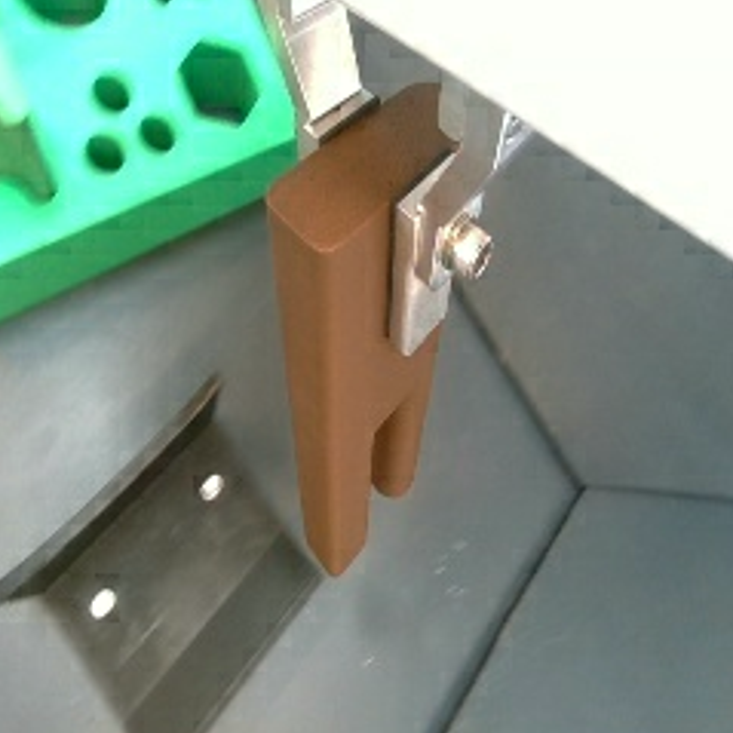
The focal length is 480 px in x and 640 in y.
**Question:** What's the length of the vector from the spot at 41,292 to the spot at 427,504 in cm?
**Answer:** 28

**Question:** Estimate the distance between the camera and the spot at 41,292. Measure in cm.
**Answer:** 28

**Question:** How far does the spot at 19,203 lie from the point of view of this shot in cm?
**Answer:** 26

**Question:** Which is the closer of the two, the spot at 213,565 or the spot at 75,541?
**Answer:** spot at 75,541

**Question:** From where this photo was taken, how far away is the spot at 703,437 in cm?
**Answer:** 36

